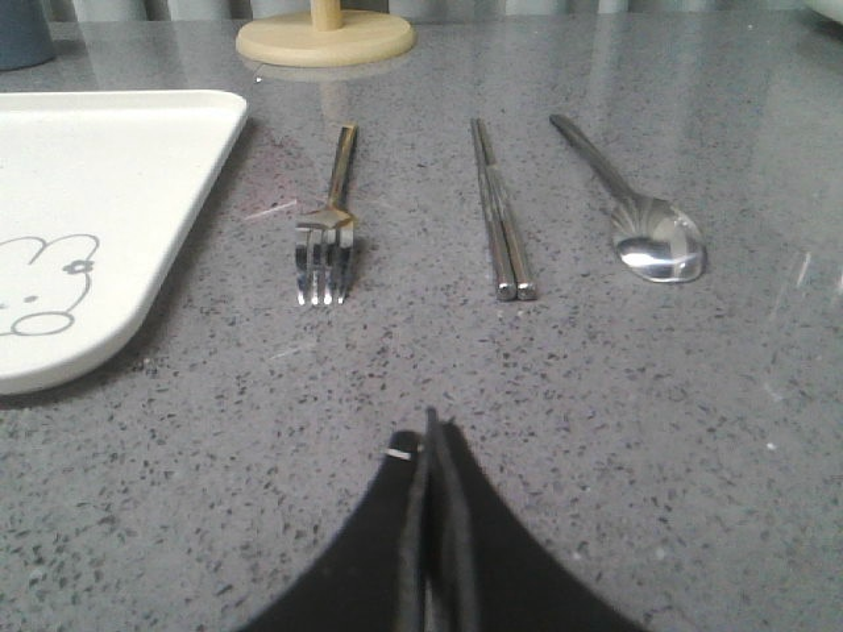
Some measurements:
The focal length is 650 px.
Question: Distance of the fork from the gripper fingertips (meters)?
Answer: Around 0.166m to the fork.

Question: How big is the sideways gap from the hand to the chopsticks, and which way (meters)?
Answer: Maybe 0.032m to the right.

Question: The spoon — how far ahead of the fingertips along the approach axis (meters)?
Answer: The spoon: 0.205m.

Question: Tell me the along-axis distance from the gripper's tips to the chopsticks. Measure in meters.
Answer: Approx. 0.182m.

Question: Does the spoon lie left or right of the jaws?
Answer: The spoon? right.

